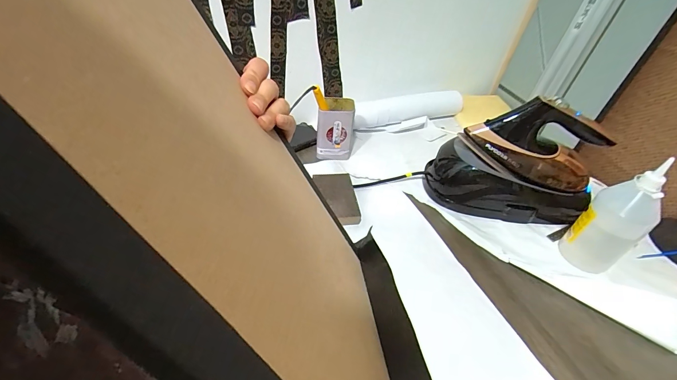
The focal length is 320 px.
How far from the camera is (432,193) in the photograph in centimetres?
63.5

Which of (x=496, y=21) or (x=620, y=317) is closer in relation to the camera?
(x=620, y=317)

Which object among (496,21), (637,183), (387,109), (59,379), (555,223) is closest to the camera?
(59,379)

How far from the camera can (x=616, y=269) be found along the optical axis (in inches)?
21.17

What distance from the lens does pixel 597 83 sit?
695 mm

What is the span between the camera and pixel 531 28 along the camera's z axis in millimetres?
804

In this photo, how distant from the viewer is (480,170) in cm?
57.0

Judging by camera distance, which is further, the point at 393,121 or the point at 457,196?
the point at 393,121

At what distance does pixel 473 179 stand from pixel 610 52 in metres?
0.417

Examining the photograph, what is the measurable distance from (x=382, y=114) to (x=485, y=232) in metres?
0.384

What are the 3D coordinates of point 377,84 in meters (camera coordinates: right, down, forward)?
(0.121, -0.325, 1.005)

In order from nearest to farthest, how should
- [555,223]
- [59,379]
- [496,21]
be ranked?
[59,379]
[555,223]
[496,21]

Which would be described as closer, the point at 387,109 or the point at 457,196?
the point at 457,196

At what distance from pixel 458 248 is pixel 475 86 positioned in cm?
58.2

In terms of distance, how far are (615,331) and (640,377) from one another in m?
0.056

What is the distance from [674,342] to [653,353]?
31 mm

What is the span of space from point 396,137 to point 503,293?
0.445m

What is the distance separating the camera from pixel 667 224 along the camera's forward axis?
1.992 ft

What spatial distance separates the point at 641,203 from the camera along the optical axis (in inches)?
17.37

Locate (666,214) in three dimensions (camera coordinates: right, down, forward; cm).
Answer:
(62.8, 4.8, 62.1)

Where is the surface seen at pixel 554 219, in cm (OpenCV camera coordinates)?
(39.9, 5.4, 60.0)

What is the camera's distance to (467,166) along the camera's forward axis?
1.895ft

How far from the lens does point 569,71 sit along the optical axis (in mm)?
746
